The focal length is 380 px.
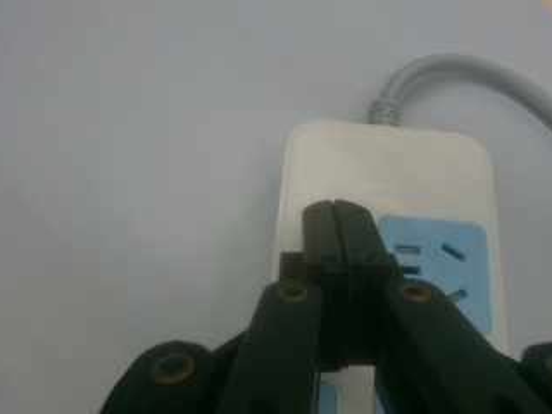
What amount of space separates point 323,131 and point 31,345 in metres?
0.126

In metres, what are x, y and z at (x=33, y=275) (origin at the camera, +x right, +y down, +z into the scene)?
(-0.089, 0.025, 0.144)

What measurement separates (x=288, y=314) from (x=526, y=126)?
0.155 m

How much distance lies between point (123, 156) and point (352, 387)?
127 millimetres

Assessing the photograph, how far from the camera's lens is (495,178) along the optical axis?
0.500 feet

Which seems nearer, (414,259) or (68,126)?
(414,259)

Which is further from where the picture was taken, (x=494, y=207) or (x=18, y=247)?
(x=18, y=247)

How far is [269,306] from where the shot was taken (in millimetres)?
68

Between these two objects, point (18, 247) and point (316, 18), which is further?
point (316, 18)

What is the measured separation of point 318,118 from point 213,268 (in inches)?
3.07

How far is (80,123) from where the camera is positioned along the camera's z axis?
165 mm

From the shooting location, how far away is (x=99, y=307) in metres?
0.140

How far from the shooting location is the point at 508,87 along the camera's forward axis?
16.4cm

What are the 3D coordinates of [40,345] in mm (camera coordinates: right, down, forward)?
(-82, 49, 136)

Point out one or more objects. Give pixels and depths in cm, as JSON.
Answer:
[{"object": "blue socket panel", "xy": [442, 259], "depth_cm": 11.2}, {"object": "power strip", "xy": [383, 185], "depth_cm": 12.1}]

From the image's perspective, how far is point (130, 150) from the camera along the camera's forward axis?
160 millimetres

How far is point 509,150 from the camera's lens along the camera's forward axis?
15.6 cm

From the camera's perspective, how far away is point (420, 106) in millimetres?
164
